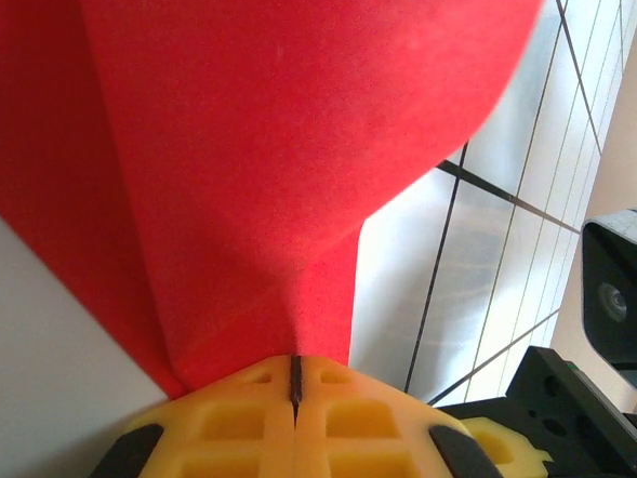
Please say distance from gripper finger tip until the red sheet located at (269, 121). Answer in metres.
0.056 m
